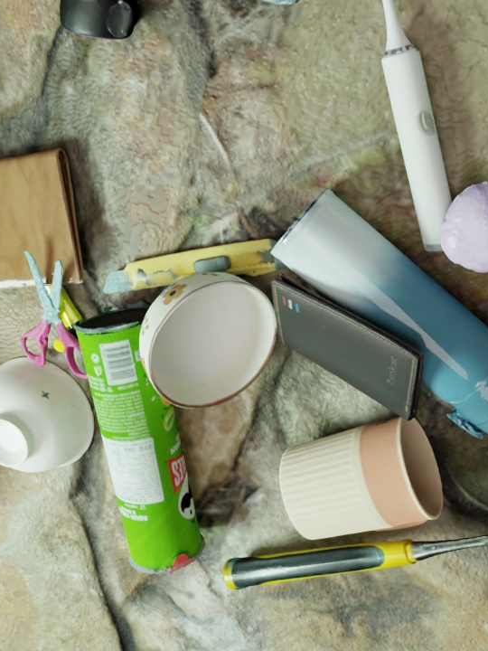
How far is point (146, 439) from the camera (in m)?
0.694
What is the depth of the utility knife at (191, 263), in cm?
68.8
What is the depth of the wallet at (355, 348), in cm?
61.7
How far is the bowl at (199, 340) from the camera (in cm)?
66.5
